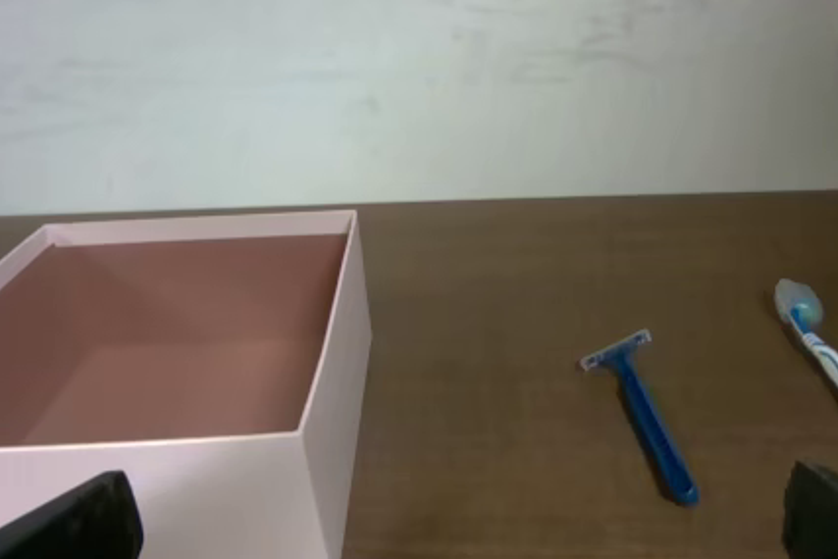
Left or right: which way must the jaws travel to line up with the razor at (650, 436)?
a. right
b. left
-> a
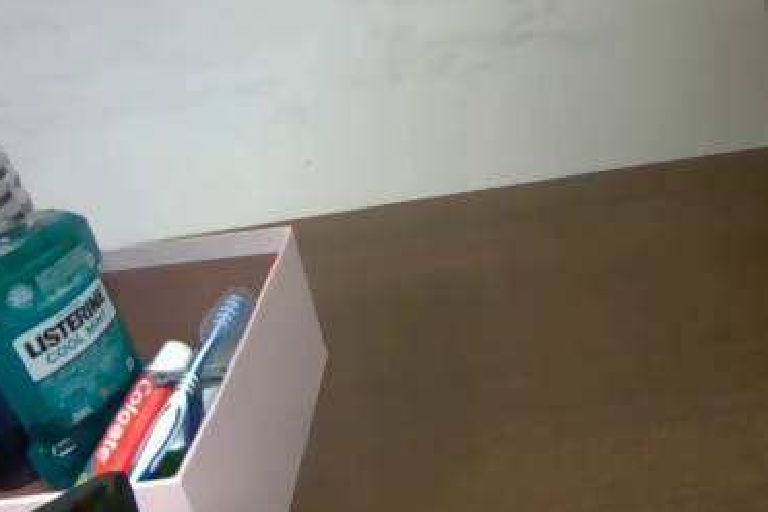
Left or right: which way must the jaws travel to line up with the mouthwash bottle at (34, 325)?
a. right
b. left
-> b
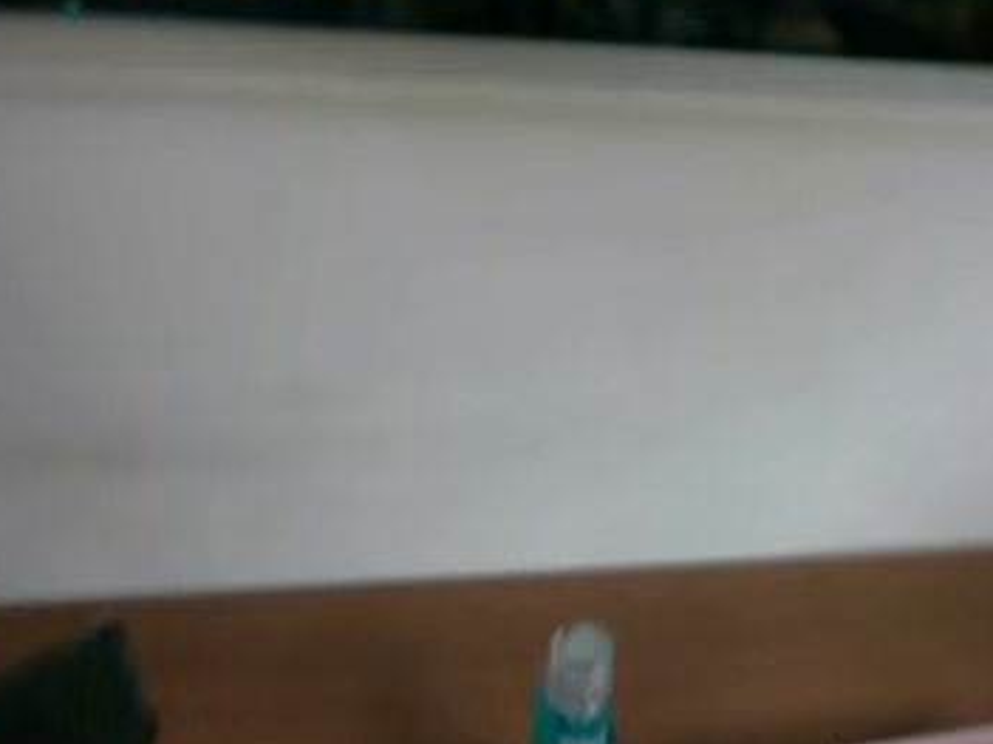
Left or right: which way must the jaws travel to line up with the teal mouthwash bottle at (572, 731)?
a. right
b. left
-> b
